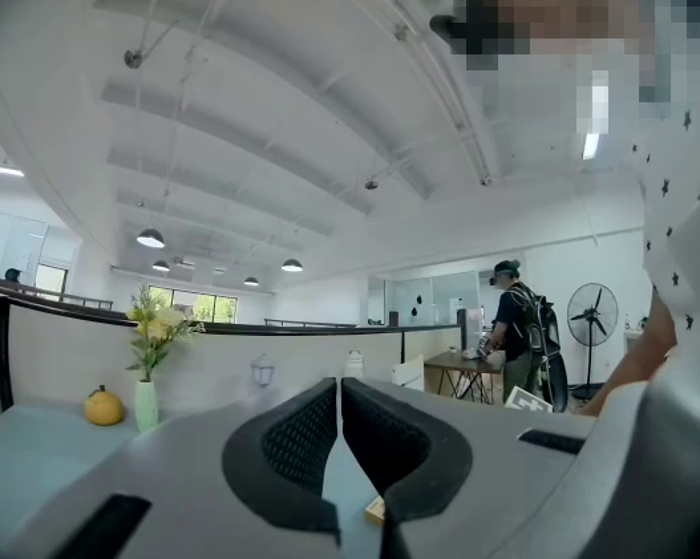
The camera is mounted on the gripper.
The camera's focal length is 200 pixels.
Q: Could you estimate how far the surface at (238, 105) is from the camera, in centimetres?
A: 191.3 cm
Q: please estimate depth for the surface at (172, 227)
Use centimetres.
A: 397.7 cm
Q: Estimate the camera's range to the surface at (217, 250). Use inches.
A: 200.6 in
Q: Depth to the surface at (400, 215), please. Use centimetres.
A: 415.2 cm
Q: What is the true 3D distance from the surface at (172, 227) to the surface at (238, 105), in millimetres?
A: 3859 mm
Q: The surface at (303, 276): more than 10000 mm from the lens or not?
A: no
